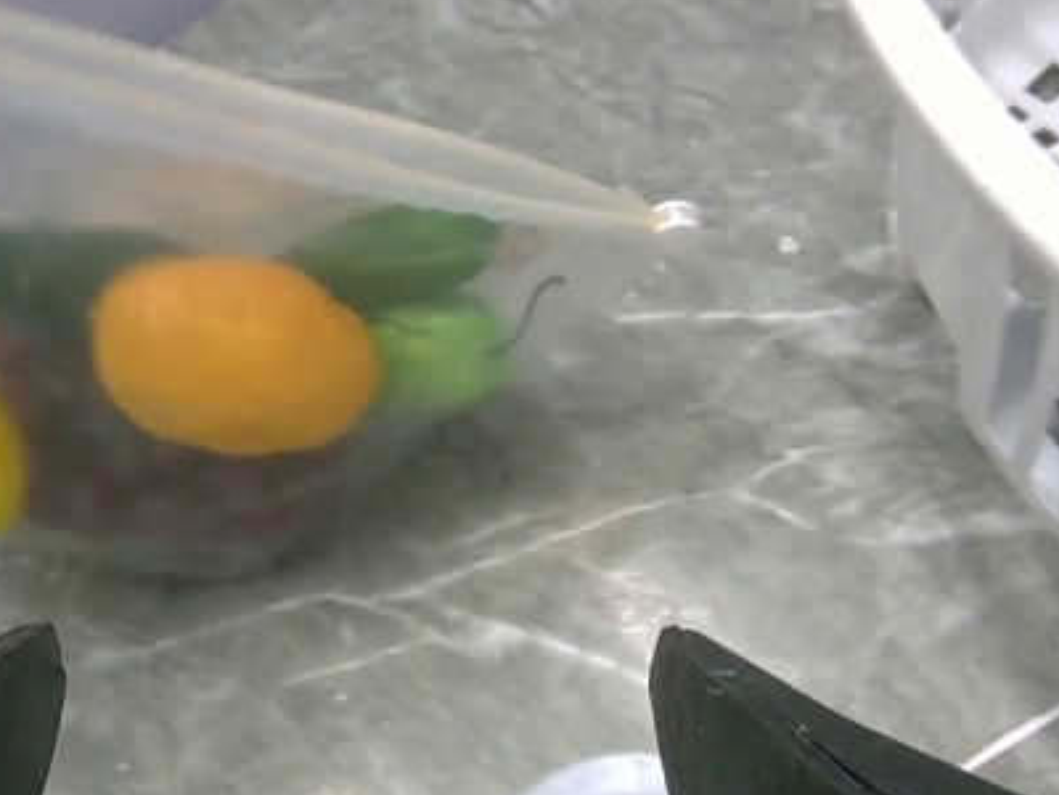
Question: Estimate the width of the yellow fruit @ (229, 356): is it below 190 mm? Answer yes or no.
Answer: yes

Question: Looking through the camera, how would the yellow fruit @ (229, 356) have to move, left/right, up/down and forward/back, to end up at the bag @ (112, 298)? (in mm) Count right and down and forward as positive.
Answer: (-37, -19, 8)

